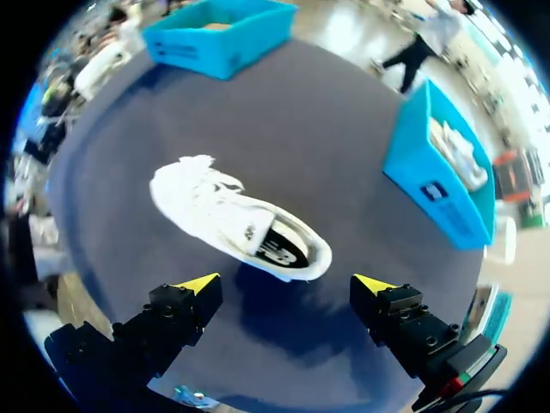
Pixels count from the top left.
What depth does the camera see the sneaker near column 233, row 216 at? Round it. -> 8 inches
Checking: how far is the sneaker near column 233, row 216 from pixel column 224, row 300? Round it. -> 6 inches
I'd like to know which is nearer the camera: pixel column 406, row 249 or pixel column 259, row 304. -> pixel column 259, row 304
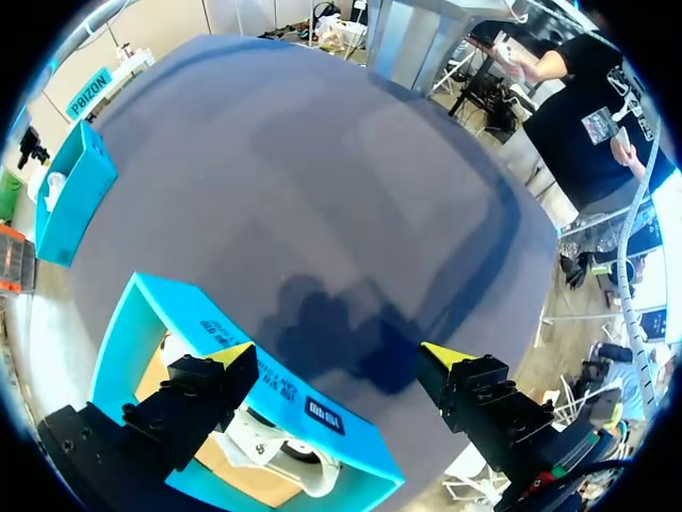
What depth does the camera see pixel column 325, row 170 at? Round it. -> 14 inches
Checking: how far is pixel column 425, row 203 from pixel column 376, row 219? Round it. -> 4 inches
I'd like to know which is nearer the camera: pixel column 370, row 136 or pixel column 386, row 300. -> pixel column 386, row 300
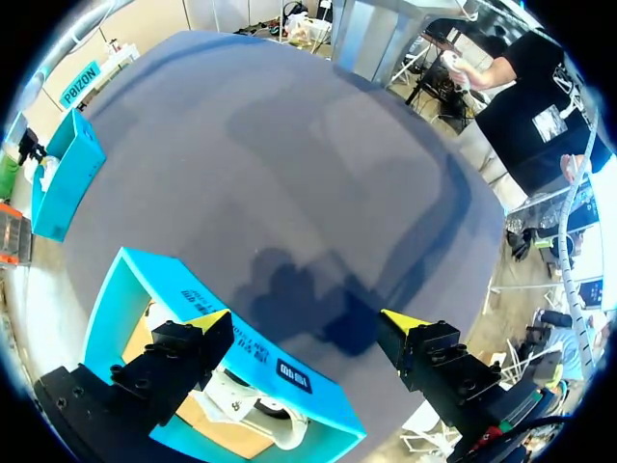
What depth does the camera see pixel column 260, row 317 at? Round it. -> 12 inches
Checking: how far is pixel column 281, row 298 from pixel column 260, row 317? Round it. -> 2 inches
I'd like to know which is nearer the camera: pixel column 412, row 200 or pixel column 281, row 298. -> pixel column 281, row 298
